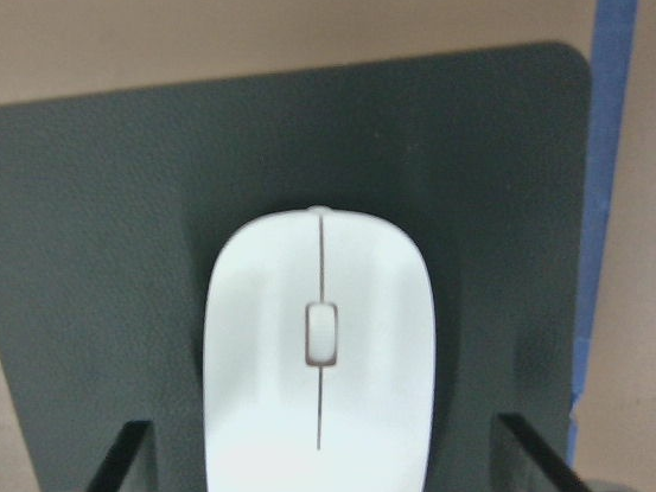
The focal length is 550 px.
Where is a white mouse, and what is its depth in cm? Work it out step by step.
Position in the image: (319, 355)
Opposite edges: (204, 360), (434, 360)
Apparent size = 434 − 204 = 230 px
Physical size ≈ 6.1 cm
Distance from the camera = focal length × physical size / apparent size = 550 × 6.1 / 230 = 14.6 cm
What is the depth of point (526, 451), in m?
0.124
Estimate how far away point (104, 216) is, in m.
0.146
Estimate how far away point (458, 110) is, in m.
0.138
